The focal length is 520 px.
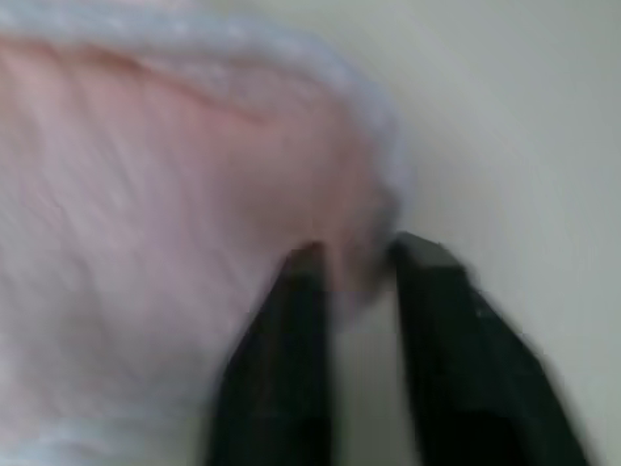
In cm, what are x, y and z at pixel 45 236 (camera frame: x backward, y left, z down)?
(-9.2, 4.8, 0.1)

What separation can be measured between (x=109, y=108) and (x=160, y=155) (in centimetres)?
1.4

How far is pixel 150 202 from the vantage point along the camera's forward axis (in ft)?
0.331

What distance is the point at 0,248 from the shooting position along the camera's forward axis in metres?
0.089

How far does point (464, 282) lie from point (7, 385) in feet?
0.244

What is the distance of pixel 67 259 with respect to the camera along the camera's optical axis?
9.2 cm

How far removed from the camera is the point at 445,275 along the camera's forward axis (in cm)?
7.8

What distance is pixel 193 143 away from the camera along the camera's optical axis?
0.106 metres

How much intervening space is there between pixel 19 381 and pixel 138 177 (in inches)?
1.64

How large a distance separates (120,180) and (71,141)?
12mm

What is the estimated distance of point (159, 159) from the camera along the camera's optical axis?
0.340 ft

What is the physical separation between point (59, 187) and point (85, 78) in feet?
0.078

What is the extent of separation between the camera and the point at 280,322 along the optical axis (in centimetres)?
7.0

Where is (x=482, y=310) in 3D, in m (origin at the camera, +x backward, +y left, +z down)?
(-0.073, -0.024, 0.011)

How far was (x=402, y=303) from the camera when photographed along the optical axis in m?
0.080

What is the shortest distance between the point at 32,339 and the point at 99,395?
0.048ft

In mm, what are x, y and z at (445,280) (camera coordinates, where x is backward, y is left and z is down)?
(-77, -20, 7)

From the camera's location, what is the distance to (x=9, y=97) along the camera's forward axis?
9.8 centimetres
